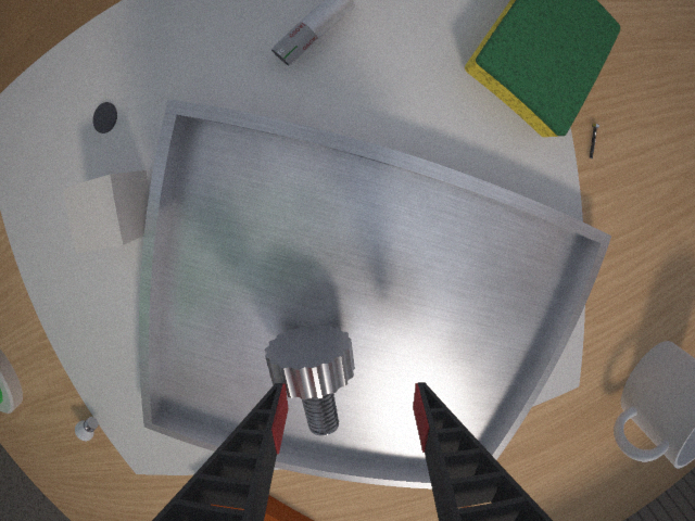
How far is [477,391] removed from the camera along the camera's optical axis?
0.23m

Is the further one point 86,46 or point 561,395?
point 561,395

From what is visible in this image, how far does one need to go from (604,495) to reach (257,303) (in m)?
0.51

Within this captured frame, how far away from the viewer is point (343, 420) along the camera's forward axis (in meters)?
0.23

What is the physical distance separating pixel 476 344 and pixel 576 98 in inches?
6.52

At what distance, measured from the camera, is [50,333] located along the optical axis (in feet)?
0.69

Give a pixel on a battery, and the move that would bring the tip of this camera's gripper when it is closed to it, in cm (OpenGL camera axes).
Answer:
(311,29), offset (-2.0, 18.8, 1.8)

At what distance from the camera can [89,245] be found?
15.5 centimetres

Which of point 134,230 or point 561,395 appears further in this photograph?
point 561,395

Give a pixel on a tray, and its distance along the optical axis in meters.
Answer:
[356, 270], 0.198 meters

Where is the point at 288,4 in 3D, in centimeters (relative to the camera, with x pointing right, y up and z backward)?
(-3.3, 14.4, -15.7)

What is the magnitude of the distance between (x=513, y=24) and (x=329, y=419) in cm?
24.6

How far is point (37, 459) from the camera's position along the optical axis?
0.873 ft

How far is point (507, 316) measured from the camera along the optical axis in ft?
0.69

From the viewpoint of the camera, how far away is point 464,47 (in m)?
0.17

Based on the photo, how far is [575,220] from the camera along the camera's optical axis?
17.4 centimetres

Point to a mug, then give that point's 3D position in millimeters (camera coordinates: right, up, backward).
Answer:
(660, 405), at (265, -123, -190)

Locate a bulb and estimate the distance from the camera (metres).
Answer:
[86, 429], 0.222 metres

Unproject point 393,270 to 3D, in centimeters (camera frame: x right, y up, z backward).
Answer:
(2.7, -0.6, -19.8)

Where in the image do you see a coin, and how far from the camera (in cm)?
[104, 117], 16.8 cm

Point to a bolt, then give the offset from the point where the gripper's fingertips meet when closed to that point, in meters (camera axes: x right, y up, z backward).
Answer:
(313, 370), offset (-0.018, 0.017, 0.007)

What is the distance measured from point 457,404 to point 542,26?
25.1cm
